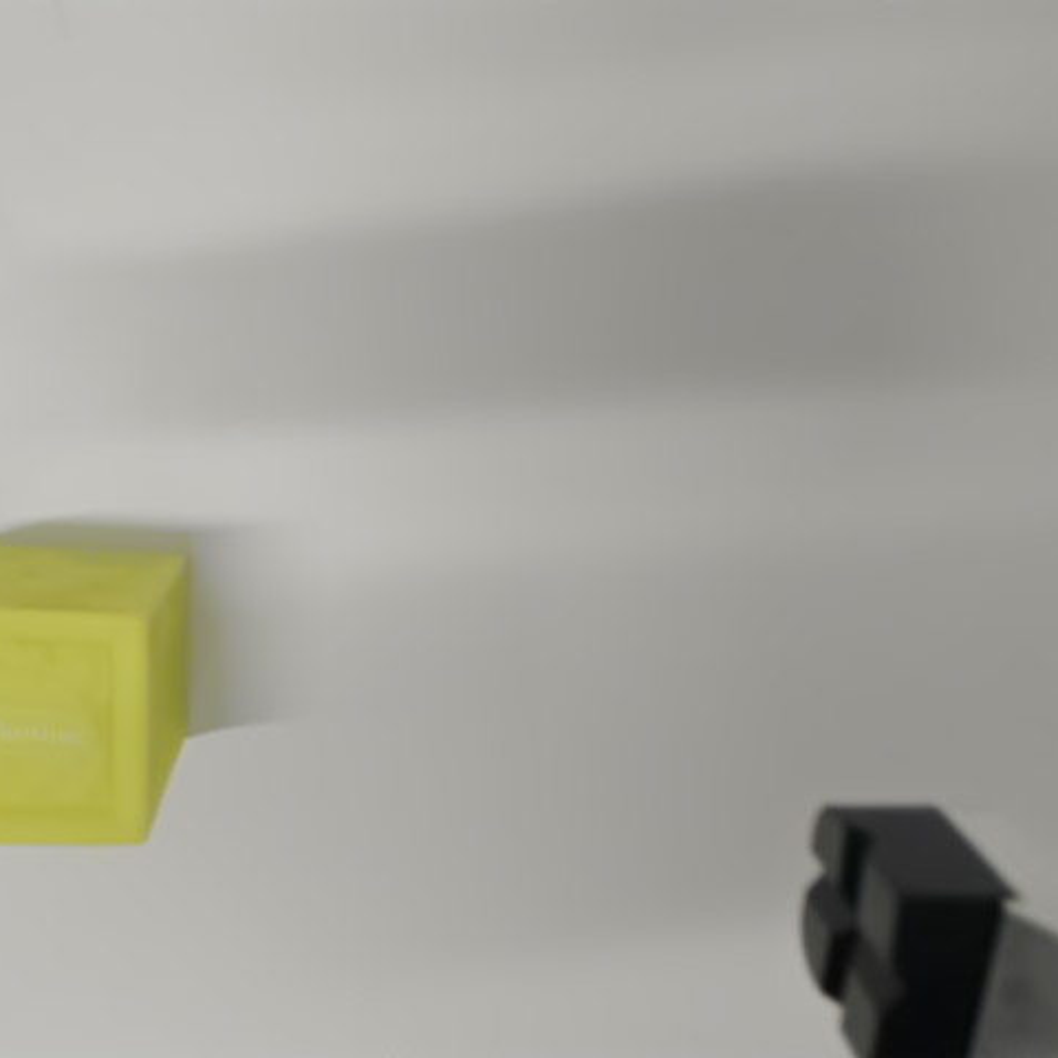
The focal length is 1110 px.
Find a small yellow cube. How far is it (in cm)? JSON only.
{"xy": [38, 655], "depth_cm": 24.6}
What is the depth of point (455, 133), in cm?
26.6
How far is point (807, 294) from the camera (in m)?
0.276
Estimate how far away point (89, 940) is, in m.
0.317
